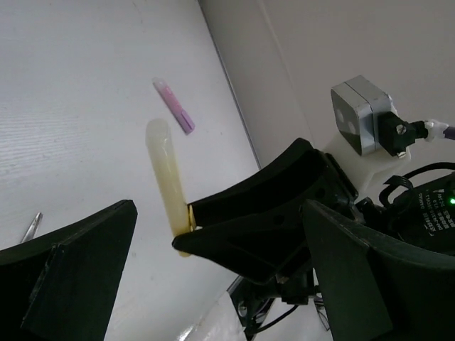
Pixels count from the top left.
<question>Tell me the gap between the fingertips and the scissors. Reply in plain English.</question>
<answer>The scissors is located 26.1 cm from the end effector's fingertips.</answer>
